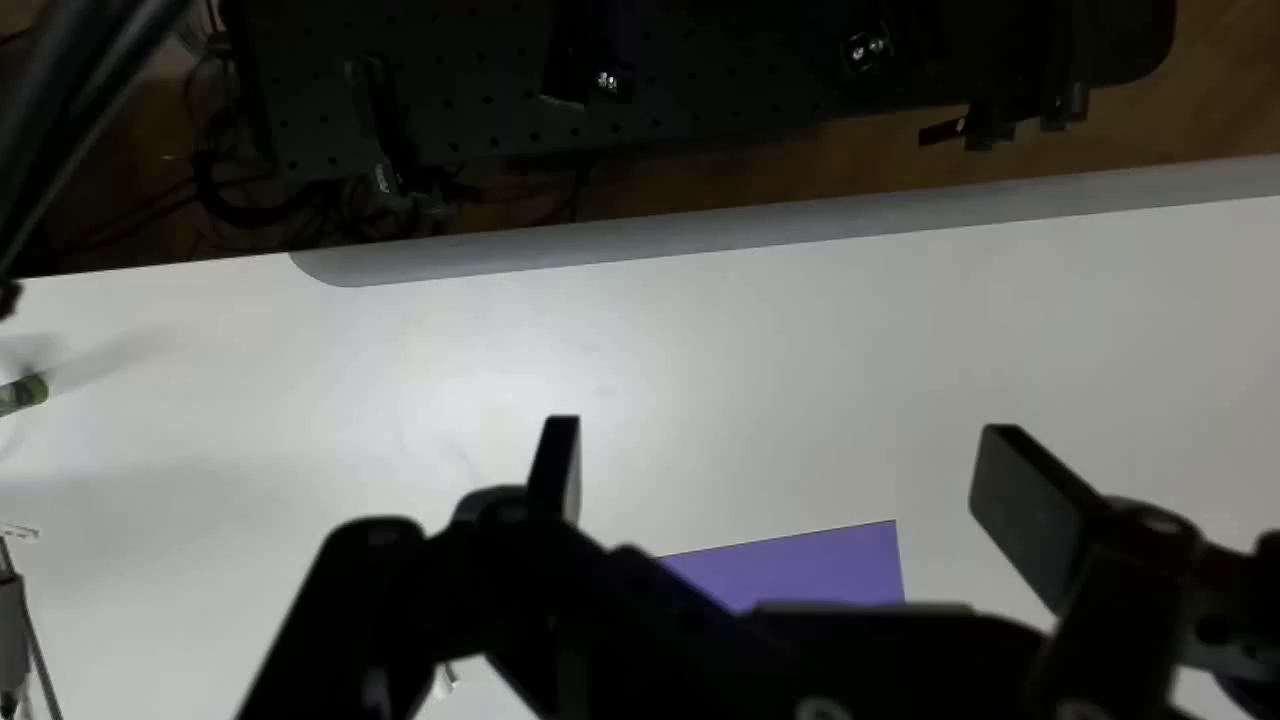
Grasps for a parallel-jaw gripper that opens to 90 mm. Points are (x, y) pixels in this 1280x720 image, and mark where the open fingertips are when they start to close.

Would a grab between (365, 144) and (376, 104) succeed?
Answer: No

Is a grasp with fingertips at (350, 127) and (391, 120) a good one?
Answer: Yes

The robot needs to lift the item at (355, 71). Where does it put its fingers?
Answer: [[347, 132], [395, 121]]

